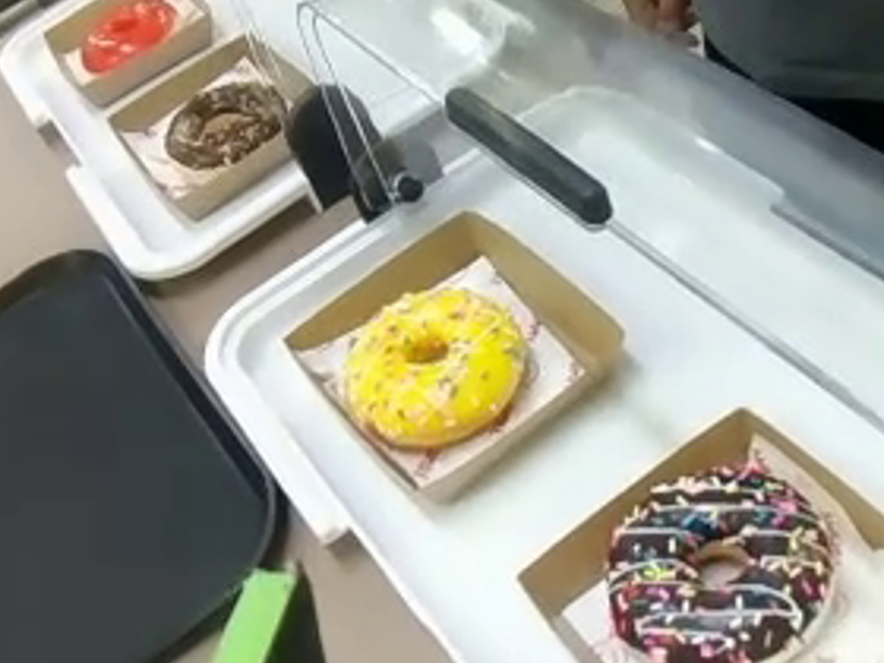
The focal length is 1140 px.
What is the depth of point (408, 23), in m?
0.535
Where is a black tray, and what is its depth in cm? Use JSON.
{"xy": [45, 506], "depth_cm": 59.1}
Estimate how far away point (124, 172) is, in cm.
78.9
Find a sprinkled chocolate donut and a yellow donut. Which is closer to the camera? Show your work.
Sprinkled chocolate donut: pixel (689, 623), depth ≈ 42.3 cm
Yellow donut: pixel (437, 364), depth ≈ 54.4 cm
Depths: 42.3 < 54.4
Answer: sprinkled chocolate donut
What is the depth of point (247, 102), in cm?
77.4
